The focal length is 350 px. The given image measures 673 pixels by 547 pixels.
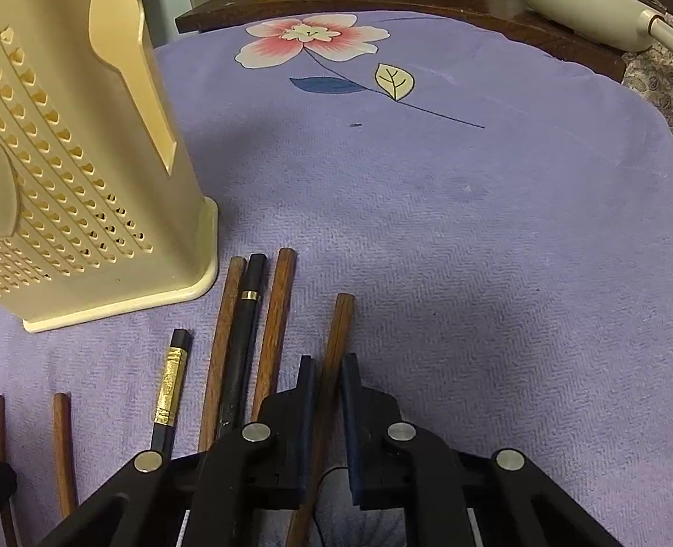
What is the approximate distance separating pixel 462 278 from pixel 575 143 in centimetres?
14.8

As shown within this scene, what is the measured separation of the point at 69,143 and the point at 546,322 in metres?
0.181

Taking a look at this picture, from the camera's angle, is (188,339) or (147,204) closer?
(147,204)

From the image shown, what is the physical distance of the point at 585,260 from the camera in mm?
141

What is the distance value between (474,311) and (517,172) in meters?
0.095

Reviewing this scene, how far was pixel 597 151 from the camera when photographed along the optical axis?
18.1cm

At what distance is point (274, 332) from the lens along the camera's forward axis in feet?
0.440

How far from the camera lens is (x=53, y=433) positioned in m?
0.114

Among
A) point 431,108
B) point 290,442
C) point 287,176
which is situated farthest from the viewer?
point 431,108

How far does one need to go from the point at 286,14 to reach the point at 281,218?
1.611ft

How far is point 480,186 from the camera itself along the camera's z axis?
0.172 m

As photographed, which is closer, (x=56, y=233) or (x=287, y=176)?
(x=56, y=233)

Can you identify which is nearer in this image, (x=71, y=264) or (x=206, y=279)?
(x=71, y=264)

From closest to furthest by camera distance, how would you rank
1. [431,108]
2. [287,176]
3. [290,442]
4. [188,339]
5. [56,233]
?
[290,442], [56,233], [188,339], [287,176], [431,108]

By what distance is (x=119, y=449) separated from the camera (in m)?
0.112

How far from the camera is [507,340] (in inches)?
5.00

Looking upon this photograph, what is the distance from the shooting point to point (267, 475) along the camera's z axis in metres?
0.067

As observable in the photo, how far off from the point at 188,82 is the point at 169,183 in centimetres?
22.0

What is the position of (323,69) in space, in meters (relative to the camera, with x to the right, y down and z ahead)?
(-0.010, -0.168, 0.256)

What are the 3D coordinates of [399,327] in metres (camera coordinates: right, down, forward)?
(0.025, 0.021, 0.135)

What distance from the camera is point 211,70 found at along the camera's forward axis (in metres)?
0.275

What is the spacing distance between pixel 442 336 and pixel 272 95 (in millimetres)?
210

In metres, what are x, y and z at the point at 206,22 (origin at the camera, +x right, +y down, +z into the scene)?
(-0.238, -0.464, 0.496)
